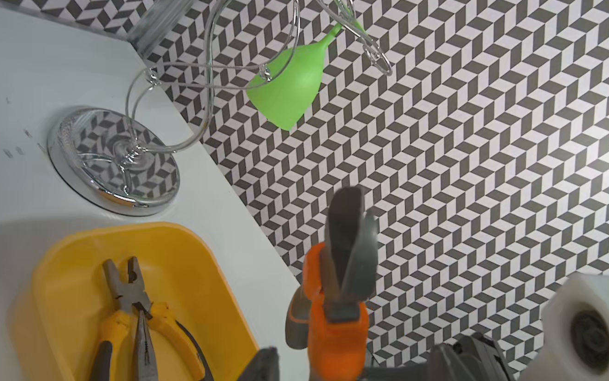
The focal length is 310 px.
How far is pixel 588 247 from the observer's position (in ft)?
1.616

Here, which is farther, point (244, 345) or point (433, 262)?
point (433, 262)

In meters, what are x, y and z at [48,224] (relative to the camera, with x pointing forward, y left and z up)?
(0.339, 0.249, -0.031)

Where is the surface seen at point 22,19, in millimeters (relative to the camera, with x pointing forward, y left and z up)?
(464, 379, 220)

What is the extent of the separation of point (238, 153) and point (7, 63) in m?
0.333

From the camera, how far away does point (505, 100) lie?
18.86 inches

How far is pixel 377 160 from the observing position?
1.868 feet

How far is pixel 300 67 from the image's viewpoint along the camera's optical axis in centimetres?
40.8

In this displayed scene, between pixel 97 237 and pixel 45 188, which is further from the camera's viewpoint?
pixel 45 188

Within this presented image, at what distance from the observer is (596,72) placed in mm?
430

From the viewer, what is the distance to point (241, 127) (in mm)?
634

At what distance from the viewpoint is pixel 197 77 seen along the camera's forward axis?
0.633m

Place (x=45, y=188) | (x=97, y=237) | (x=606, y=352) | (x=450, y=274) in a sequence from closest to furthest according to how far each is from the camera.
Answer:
(x=606, y=352) → (x=97, y=237) → (x=45, y=188) → (x=450, y=274)

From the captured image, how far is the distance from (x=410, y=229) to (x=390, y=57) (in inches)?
11.78

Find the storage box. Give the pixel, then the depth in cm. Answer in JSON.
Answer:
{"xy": [185, 258], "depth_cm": 38.2}

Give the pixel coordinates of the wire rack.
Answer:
(114,164)

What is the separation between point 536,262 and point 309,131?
0.473m

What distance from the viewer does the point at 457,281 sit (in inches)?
22.67

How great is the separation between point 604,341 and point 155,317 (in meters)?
0.366
